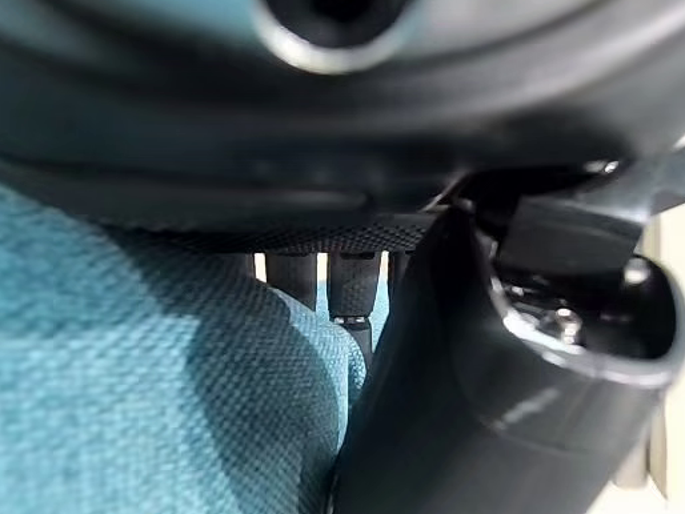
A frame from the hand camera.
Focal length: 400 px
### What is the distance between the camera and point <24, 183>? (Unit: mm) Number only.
61

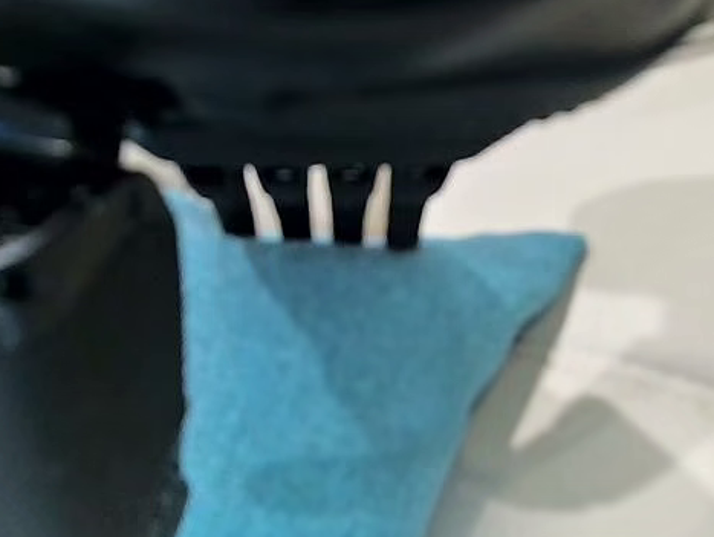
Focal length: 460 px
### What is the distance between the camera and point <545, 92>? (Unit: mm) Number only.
67

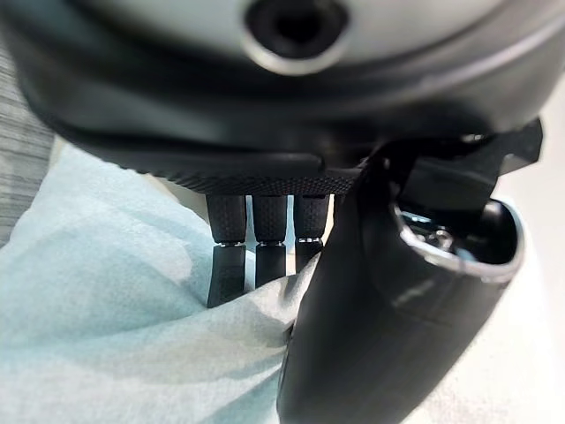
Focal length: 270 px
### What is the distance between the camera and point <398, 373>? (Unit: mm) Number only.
75

